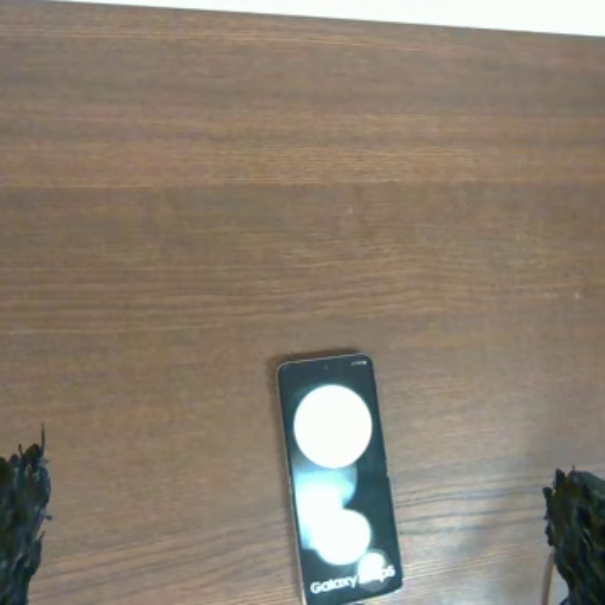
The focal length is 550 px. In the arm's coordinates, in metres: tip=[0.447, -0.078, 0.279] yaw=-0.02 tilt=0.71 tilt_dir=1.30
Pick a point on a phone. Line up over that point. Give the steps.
Phone: pixel (331, 420)
Spot straight below the gripper: (214, 447)
Error right in the picture ≈ 0.080 m
Error up in the picture ≈ 0.019 m
Picture right, in the arm's axes = (cos(yaw), sin(yaw)) = (cos(-0.02), sin(-0.02)) = (1.000, -0.020)
Picture up, in the arm's axes = (-sin(yaw), cos(yaw)) = (0.020, 1.000)
Move = error right × picture right + error up × picture up = 0.080 × (1.000, -0.020) + 0.019 × (0.020, 1.000) = (0.080, 0.017) m
New position = tip + move = (0.447, -0.078) + (0.080, 0.017) = (0.527, -0.061) m
Length of the move = √(0.080² + 0.017²) = 0.082 m
Lined up to begin with (within 0.02 m)? 0.082 ≥ 0.02, so no
